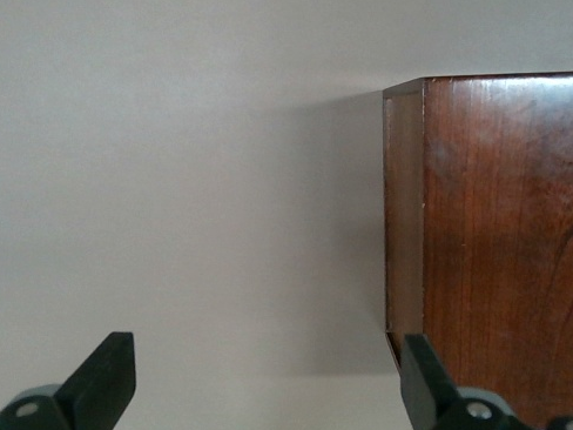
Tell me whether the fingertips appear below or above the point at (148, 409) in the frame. above
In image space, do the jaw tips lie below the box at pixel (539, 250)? yes
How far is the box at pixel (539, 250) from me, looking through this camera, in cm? 41.4 centimeters
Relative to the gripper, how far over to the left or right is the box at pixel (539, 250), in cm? right: 23.3 centimeters
